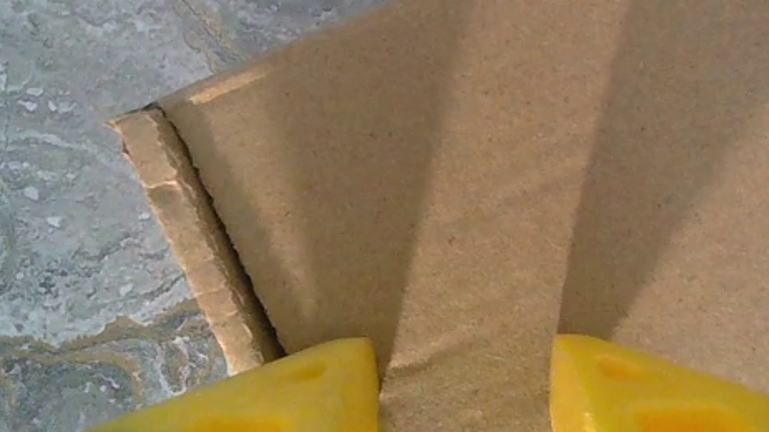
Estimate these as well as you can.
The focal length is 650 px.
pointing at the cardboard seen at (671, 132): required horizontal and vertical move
3.0 centimetres right; 3.1 centimetres up
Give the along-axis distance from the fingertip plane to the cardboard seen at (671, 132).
about 1.5 centimetres
